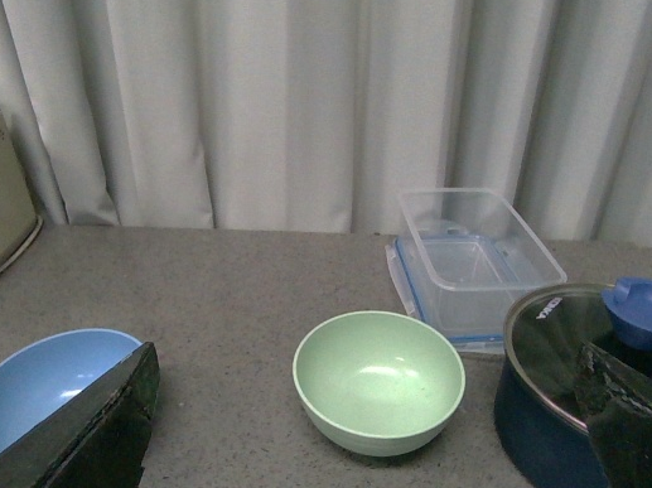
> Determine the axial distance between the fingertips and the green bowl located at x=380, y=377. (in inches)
9.8
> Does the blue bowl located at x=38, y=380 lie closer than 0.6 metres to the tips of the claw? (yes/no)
Yes
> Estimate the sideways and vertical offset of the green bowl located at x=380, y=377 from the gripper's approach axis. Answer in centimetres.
right by 4.9, down by 25.7
